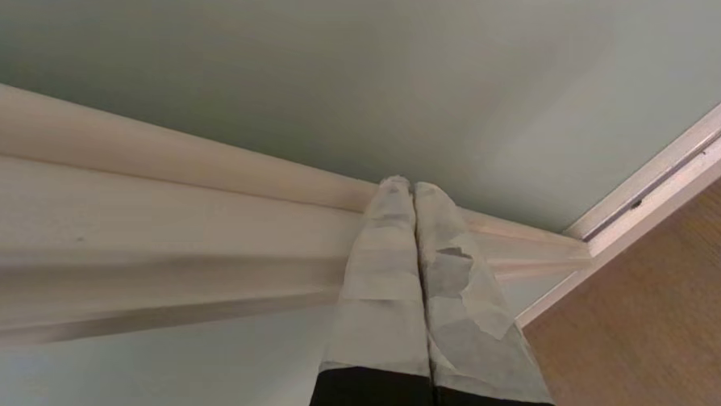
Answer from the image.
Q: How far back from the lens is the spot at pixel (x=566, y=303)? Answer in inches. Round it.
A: about 27 in
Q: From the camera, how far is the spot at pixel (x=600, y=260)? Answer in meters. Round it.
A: about 0.61 m
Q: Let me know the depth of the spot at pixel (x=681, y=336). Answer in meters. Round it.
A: about 0.63 m
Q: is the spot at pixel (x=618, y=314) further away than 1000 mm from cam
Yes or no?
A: no
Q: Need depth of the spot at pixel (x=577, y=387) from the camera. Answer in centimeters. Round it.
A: about 67 cm
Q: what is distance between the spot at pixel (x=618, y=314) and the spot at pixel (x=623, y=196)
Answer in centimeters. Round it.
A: about 17 cm
